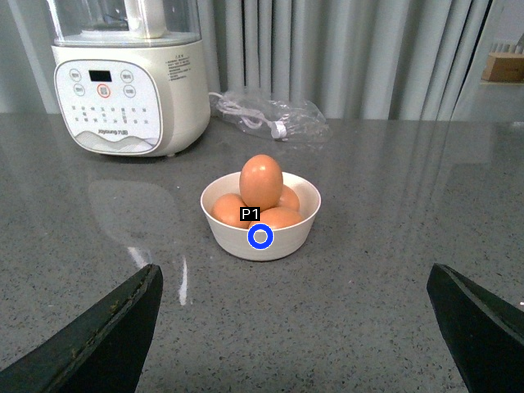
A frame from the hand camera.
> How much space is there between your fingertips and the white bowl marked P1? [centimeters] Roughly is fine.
19 centimeters
